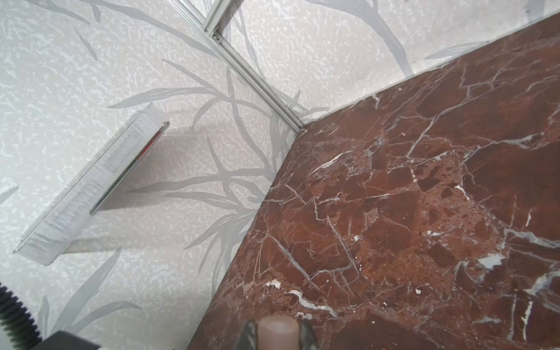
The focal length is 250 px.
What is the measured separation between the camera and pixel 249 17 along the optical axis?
2.209 feet

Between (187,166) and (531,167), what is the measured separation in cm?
67.3

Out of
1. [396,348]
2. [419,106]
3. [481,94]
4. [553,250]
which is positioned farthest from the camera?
[419,106]

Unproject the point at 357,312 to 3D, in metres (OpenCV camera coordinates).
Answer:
(0.101, 0.171, 0.332)

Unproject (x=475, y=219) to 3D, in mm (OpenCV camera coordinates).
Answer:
(224, 49, 297)

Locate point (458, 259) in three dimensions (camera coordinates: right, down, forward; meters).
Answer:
(0.198, 0.089, 0.285)

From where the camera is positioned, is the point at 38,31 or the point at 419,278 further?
the point at 38,31

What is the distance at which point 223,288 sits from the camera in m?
0.616

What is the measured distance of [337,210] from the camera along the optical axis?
48.3cm

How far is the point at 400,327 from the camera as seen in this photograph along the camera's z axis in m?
0.285

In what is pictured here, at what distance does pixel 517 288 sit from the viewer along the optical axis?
236mm

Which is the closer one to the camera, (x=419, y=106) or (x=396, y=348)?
(x=396, y=348)

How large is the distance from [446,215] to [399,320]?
5.30 inches

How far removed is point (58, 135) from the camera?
1.800ft

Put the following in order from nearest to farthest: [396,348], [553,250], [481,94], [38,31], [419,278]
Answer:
[553,250]
[396,348]
[419,278]
[481,94]
[38,31]

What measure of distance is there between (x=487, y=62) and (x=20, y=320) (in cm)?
60.0

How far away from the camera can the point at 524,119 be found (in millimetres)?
327

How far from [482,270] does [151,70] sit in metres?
0.768

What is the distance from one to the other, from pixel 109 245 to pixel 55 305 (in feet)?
0.477

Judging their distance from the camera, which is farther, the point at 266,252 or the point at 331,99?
the point at 331,99

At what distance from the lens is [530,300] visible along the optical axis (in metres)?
0.225

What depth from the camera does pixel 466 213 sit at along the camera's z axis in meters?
0.309

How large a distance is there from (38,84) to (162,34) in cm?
30.8
